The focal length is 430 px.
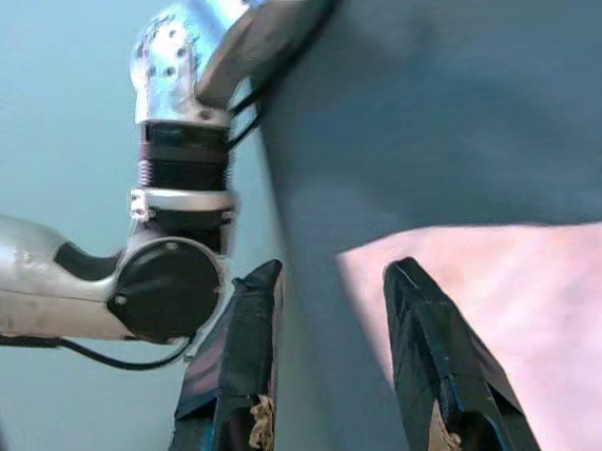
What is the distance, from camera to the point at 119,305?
24.7 cm

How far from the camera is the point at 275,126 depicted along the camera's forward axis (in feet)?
1.03

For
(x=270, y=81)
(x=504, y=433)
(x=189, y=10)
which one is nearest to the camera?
(x=504, y=433)

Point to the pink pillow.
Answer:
(506, 324)

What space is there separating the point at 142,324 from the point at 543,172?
252 millimetres

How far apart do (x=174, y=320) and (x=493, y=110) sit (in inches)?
8.95

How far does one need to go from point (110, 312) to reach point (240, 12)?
0.602ft

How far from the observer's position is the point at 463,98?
25.8 centimetres

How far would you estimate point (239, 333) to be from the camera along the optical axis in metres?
0.07

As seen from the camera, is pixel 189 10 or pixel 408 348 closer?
pixel 408 348

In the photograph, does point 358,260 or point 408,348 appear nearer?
point 408,348

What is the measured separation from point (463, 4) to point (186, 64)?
16.6cm

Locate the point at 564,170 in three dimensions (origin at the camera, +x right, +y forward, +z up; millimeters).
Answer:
(153, 251, 32)

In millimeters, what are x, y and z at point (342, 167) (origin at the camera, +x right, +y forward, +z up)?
(26, 277, 38)

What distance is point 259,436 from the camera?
65 millimetres

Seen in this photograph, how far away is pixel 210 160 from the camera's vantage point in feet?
0.84

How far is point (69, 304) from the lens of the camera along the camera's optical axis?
0.24 m

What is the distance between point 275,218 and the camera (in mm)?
308
